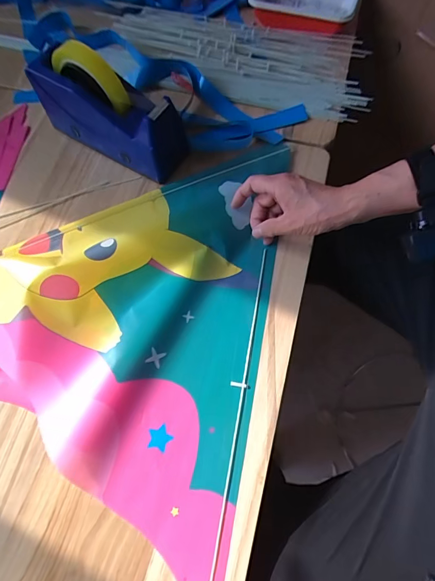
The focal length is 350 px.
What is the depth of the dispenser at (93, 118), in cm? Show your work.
Endpoints: (25, 68), (188, 154)
Real span ≈ 24.2 cm
Span in pixels = √((188 − 25)² + (154 − 68)²) = 184 px
Depth = focal length × real span / span in pixels = 350 × 24.2 / 184 = 46.0 cm
